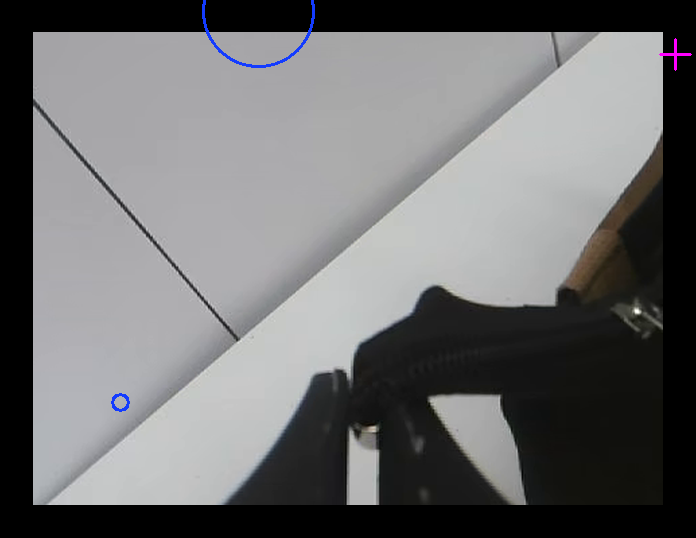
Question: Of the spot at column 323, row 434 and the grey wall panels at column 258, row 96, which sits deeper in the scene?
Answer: The grey wall panels at column 258, row 96.

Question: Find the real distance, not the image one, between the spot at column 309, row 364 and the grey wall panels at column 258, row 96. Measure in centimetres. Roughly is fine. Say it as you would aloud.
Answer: Eighteen centimetres.

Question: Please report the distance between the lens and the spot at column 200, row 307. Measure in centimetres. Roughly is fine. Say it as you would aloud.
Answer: Forty-nine centimetres.

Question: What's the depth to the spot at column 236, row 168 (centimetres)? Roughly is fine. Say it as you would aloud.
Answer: Forty-six centimetres.

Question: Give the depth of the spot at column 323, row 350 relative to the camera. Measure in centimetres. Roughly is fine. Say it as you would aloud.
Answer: Forty-two centimetres.

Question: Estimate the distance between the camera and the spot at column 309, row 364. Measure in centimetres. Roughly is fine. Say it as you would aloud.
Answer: Forty-two centimetres.

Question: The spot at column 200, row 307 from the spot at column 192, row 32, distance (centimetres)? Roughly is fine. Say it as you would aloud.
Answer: Twenty centimetres.

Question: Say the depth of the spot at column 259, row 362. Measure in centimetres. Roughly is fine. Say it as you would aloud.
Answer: Forty-four centimetres.

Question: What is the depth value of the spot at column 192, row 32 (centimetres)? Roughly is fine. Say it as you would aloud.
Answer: Forty-one centimetres.

